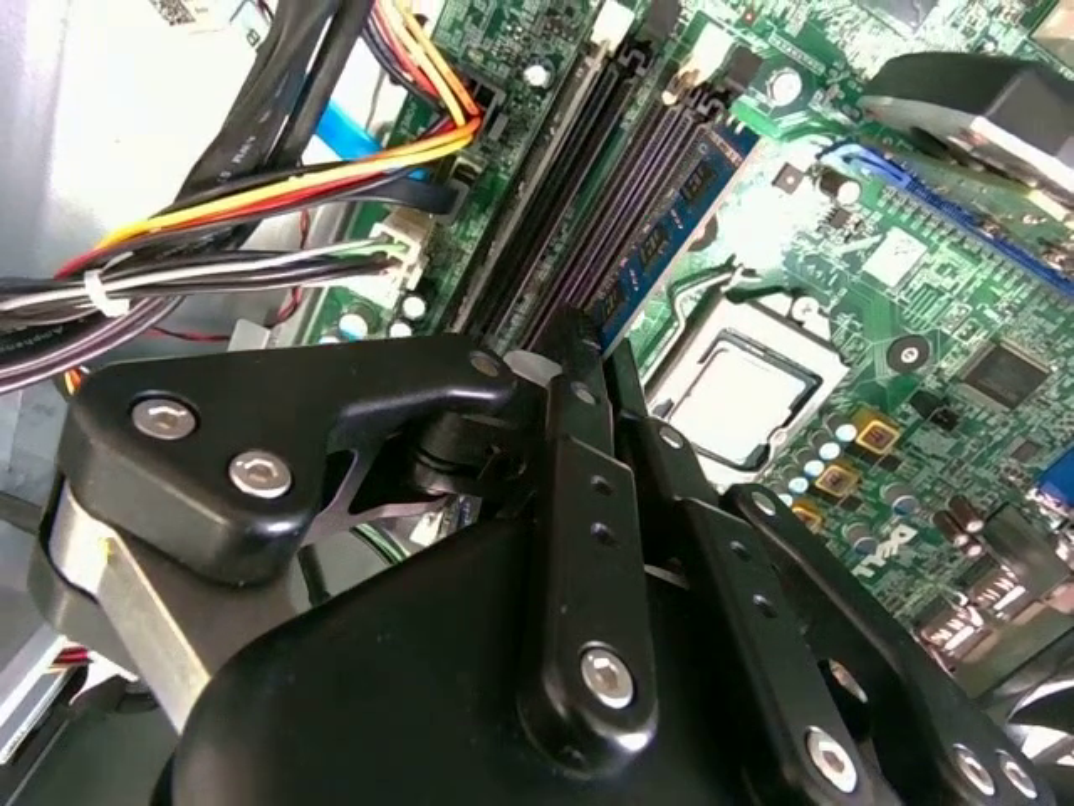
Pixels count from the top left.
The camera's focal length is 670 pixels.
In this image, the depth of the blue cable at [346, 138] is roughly 13.0 cm.
